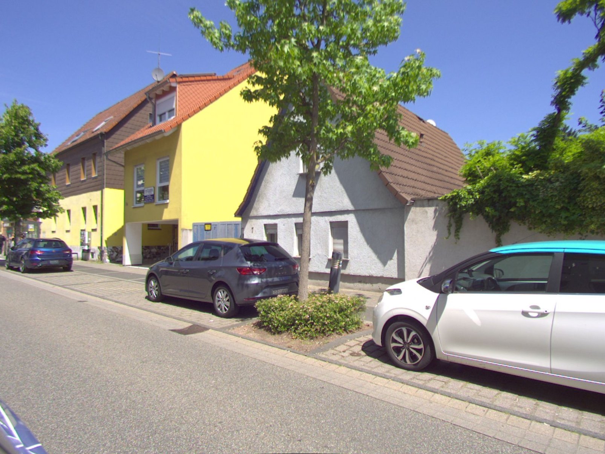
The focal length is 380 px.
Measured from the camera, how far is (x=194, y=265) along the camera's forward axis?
25.0 feet

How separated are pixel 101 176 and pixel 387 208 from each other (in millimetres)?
17542

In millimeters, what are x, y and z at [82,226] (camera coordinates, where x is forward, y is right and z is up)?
(23191, -13544, 17)

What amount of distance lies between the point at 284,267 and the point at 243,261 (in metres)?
0.88

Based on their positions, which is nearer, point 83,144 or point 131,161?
point 131,161

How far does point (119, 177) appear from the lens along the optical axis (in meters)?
21.4

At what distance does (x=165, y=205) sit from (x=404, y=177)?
10.6 m

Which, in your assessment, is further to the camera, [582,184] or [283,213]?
[283,213]

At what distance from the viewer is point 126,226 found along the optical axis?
19020mm

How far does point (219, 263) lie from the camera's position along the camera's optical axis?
23.2 feet

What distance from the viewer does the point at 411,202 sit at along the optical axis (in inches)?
350

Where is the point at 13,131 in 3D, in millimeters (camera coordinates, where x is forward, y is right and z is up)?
(17679, -13540, 4333)

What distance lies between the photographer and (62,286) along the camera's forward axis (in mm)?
11526

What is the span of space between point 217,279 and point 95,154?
752 inches

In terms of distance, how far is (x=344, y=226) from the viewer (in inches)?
415

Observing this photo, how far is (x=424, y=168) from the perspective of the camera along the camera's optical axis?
12067 millimetres

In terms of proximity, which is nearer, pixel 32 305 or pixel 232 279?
pixel 232 279

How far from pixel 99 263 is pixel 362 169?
16.7 metres

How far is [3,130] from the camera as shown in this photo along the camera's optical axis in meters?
17.5

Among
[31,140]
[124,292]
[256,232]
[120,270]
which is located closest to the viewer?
[124,292]

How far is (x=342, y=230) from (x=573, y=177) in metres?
5.44

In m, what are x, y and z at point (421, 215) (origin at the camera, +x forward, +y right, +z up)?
(8.80, 2.78, 0.26)

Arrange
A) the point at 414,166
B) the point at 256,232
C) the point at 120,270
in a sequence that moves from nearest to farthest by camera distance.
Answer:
the point at 414,166
the point at 256,232
the point at 120,270
